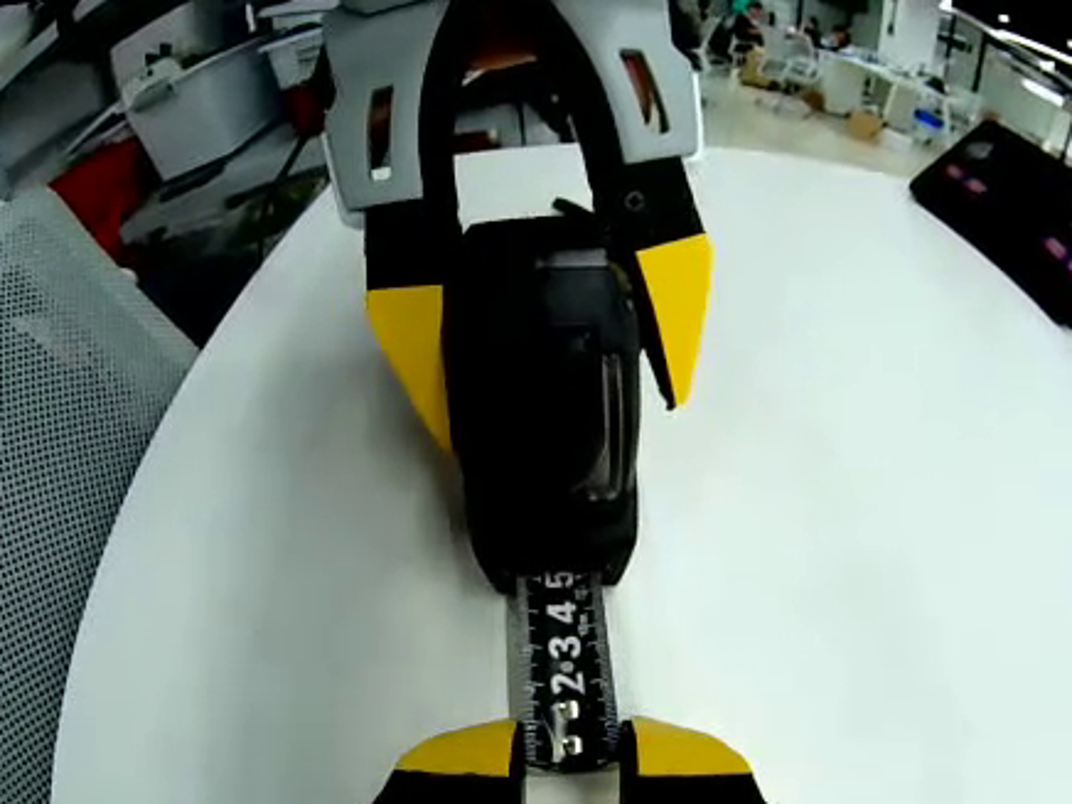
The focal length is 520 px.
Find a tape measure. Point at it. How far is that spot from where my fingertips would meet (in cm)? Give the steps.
Where the fingertips would meet: pixel (590, 702), depth ≈ 12.5 cm
Tape measure: pixel (564, 699), depth ≈ 12.0 cm
Ahead = object depth − fingertip depth = 12.0 − 12.5 = -0.5 cm
Right of the fingertips ≈ -0.7 cm
Down from the fingertips ≈ -0.4 cm
Distance = √(ahead² + right² + down²) = √((-0.5)² + (-0.7)² + (-0.4)²) = 0.9 cm
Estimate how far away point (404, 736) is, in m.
0.125
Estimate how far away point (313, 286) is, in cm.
28.4
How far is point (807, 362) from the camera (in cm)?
22.0
